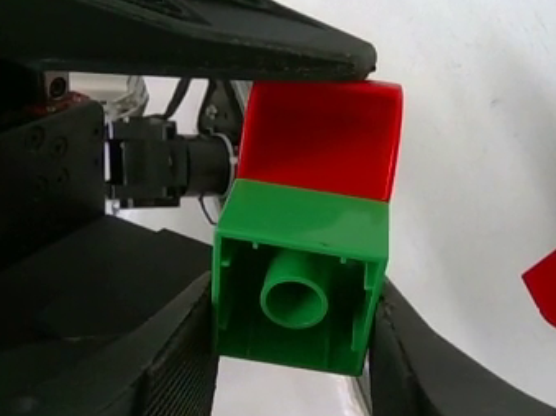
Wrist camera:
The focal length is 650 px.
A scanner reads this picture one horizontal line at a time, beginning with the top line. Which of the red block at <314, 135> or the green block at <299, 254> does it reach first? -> the red block
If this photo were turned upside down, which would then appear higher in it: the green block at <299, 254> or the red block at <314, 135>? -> the green block
